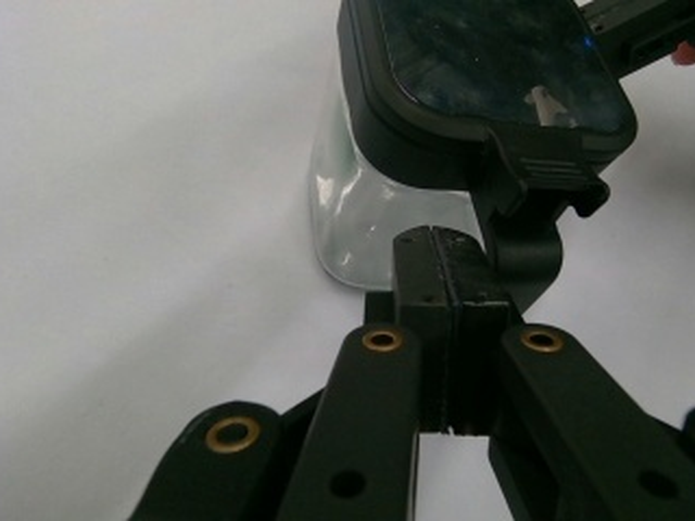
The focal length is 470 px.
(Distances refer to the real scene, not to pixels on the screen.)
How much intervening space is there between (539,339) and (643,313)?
0.521 feet

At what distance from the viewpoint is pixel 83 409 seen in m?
0.140

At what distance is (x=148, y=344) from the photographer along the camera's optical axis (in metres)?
0.152

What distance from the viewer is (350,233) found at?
0.580 ft

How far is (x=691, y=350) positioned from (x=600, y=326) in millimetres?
46

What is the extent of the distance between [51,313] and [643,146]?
288 mm

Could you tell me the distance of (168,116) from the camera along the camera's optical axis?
19.6 cm

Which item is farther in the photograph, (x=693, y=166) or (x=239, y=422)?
(x=693, y=166)

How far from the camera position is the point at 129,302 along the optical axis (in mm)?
157

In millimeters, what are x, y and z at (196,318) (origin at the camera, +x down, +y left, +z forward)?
(19, 49, 159)

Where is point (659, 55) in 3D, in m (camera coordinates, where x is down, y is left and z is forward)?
(-0.070, -0.107, 0.152)

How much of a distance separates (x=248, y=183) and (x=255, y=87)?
0.053 m

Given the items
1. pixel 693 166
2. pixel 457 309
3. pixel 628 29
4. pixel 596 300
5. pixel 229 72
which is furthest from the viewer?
pixel 693 166

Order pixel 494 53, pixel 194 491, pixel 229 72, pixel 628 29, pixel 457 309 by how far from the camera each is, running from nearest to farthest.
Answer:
pixel 194 491 < pixel 457 309 < pixel 494 53 < pixel 628 29 < pixel 229 72

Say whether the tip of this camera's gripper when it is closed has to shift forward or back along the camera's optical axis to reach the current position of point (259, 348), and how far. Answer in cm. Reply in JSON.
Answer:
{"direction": "forward", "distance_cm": 4.7}

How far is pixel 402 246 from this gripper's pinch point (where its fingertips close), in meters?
0.013

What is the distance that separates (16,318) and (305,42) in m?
0.171

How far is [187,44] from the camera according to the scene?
21.8cm

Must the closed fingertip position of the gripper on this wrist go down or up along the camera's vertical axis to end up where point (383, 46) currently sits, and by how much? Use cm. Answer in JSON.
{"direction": "up", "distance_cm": 5.3}

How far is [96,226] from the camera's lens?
0.167 metres

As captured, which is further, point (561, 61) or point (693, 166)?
point (693, 166)

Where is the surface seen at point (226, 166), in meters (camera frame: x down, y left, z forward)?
(-0.037, 0.047, 0.190)

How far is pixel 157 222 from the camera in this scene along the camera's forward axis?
173 millimetres

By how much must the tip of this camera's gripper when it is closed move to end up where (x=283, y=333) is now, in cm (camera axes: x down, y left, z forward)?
(2.3, 4.0, 5.1)

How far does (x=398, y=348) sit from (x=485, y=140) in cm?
4.7

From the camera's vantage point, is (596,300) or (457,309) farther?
(596,300)

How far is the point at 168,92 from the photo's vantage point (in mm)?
202
